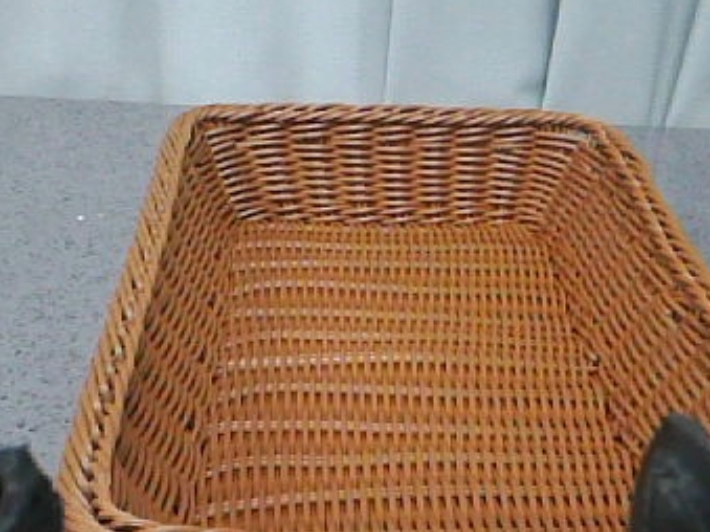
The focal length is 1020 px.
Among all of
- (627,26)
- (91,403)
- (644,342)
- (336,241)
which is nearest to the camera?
(91,403)

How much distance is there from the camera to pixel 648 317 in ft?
1.444

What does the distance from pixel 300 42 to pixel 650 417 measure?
410 millimetres

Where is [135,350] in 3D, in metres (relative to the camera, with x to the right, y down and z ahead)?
(-0.077, 0.030, 0.361)

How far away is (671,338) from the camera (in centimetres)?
41.9

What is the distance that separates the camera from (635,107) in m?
0.748

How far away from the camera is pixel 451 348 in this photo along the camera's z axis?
0.469 metres

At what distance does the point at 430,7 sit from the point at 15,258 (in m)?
0.329

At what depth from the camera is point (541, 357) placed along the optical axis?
46.8 centimetres

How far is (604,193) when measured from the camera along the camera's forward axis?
523 millimetres

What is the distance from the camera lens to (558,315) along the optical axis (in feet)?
1.645

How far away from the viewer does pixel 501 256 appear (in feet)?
1.796

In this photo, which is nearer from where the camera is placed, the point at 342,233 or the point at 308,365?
the point at 308,365

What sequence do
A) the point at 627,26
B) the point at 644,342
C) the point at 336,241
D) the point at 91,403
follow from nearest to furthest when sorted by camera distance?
the point at 91,403 < the point at 644,342 < the point at 336,241 < the point at 627,26

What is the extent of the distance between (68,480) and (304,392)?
0.493ft

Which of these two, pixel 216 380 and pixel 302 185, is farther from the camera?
pixel 302 185

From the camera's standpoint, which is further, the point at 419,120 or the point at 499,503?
the point at 419,120

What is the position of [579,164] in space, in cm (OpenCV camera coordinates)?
(12.1, -5.5, 55.6)

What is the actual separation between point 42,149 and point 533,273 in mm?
325

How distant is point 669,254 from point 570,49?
311 mm

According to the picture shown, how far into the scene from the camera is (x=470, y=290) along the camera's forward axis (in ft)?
1.689

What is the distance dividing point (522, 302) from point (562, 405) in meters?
0.081

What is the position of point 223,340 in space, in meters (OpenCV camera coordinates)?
(-0.060, 0.034, 0.463)
